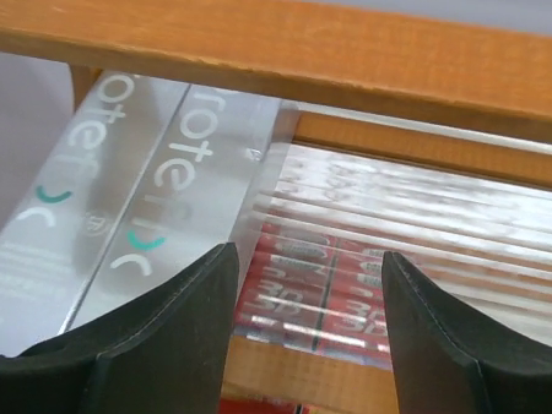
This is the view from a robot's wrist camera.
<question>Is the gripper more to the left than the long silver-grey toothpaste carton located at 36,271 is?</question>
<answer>No</answer>
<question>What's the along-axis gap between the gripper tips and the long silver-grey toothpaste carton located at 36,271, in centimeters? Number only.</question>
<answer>1.1</answer>
